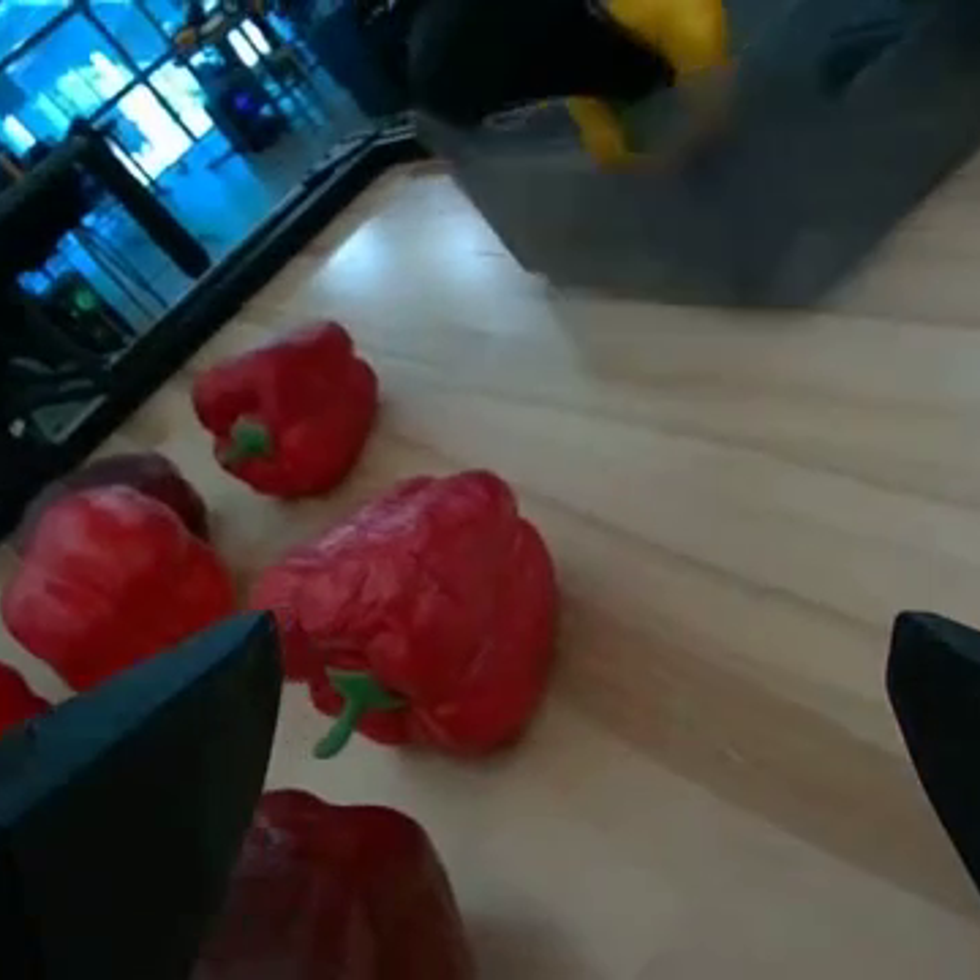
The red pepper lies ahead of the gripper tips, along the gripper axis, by 0.086 metres.
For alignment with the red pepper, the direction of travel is left.
